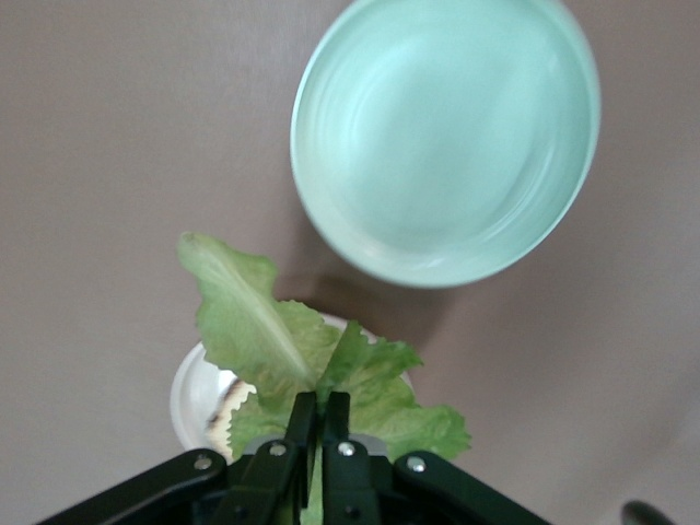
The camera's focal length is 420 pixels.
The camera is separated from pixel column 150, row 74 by 27.6 cm.
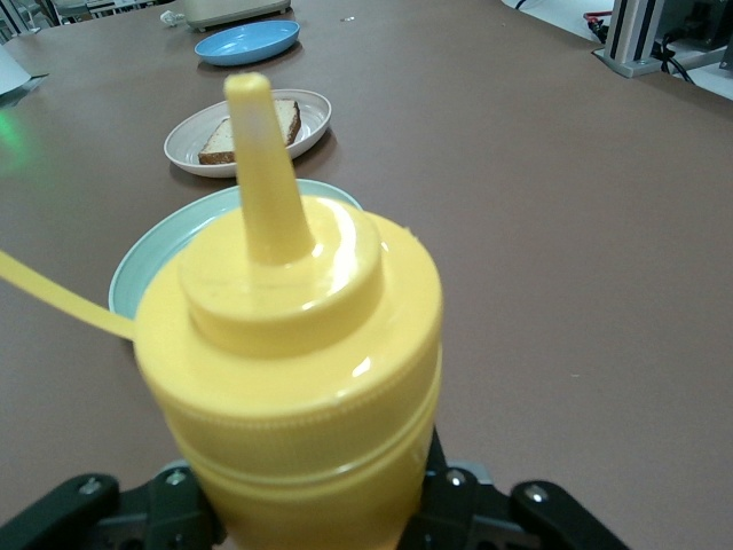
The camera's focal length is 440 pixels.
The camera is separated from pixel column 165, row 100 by 70.1 cm.
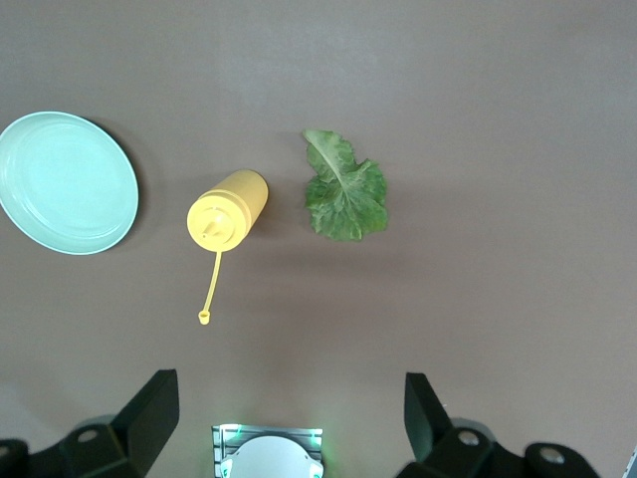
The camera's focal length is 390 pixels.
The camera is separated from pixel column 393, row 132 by 52.5 cm.
